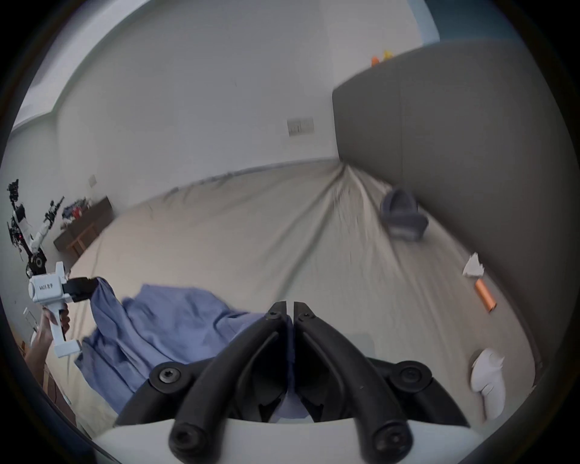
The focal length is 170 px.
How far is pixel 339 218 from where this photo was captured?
474mm

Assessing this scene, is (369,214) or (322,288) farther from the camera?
(369,214)

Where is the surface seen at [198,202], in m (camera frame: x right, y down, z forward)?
(-0.466, -0.151, 0.789)

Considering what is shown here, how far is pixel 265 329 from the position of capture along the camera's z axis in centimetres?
7.4

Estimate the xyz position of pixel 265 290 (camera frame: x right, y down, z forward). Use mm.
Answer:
(-46, 110, 313)

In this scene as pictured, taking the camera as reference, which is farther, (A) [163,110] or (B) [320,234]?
(A) [163,110]

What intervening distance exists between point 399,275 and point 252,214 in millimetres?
475

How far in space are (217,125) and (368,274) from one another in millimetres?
1252

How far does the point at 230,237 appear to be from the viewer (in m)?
0.481

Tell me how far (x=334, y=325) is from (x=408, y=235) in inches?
10.61

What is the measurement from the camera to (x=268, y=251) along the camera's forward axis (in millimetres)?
404

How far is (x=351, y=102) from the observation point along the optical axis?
2.236 feet

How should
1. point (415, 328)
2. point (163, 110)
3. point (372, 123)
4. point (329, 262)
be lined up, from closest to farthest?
1. point (415, 328)
2. point (329, 262)
3. point (372, 123)
4. point (163, 110)

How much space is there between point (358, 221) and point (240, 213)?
1.300 feet

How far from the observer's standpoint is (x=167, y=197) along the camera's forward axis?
41.44 inches

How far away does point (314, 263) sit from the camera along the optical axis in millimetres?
352

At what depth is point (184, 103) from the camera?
83.6 cm

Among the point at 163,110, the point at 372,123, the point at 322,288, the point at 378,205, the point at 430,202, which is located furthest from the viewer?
the point at 163,110

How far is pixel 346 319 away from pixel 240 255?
28.4 centimetres

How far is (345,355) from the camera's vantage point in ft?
0.177

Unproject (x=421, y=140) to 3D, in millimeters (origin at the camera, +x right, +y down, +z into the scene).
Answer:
(368, -257, 343)

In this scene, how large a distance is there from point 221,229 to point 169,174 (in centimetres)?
105.3

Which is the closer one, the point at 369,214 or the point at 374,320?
the point at 374,320
